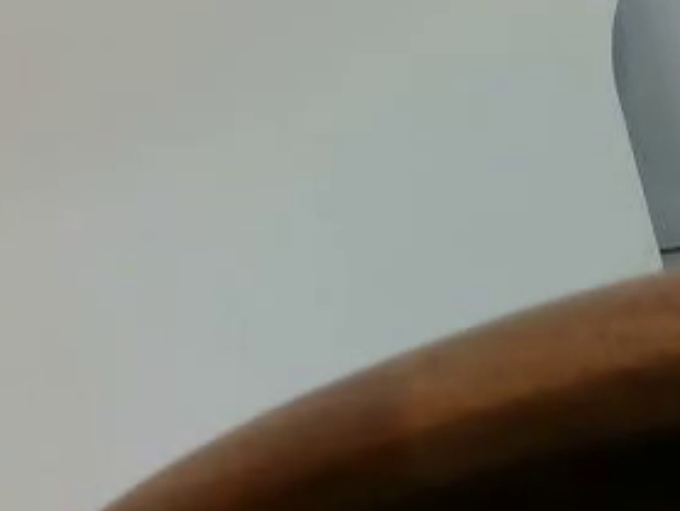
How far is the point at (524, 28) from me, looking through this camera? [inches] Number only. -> 22.8
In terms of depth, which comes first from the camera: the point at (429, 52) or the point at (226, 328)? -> point at (226, 328)
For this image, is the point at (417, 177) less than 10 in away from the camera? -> no
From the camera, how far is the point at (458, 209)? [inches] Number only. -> 21.2
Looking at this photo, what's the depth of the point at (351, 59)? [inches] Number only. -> 20.2
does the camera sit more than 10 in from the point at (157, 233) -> yes
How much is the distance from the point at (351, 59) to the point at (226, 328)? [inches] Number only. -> 4.3
